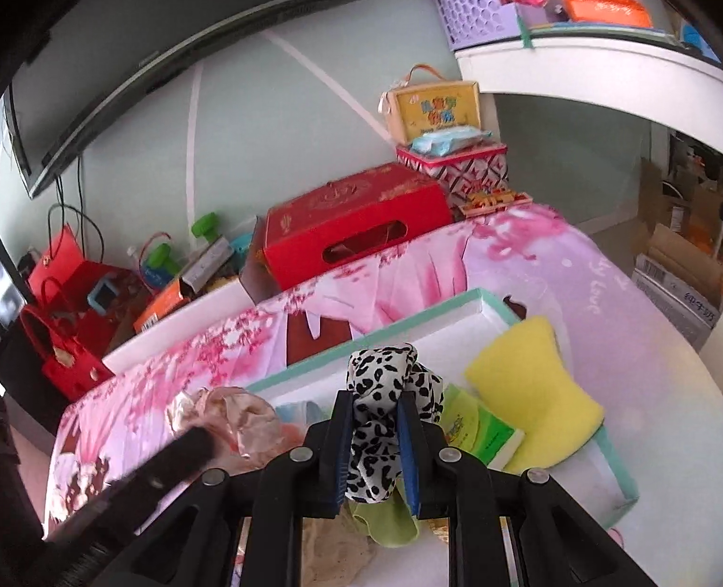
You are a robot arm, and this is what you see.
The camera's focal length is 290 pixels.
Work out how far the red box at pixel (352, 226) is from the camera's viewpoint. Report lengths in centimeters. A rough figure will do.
About 49 cm.

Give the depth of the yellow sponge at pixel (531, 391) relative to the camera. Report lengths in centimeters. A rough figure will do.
Around 15 cm.

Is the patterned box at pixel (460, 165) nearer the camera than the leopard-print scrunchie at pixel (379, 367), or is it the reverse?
the leopard-print scrunchie

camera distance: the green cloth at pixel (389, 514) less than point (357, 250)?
Yes.

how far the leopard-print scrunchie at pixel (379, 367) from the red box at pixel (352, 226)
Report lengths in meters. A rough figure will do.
Best guess: 0.39 m.

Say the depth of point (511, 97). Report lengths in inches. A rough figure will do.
25 in, roughly.

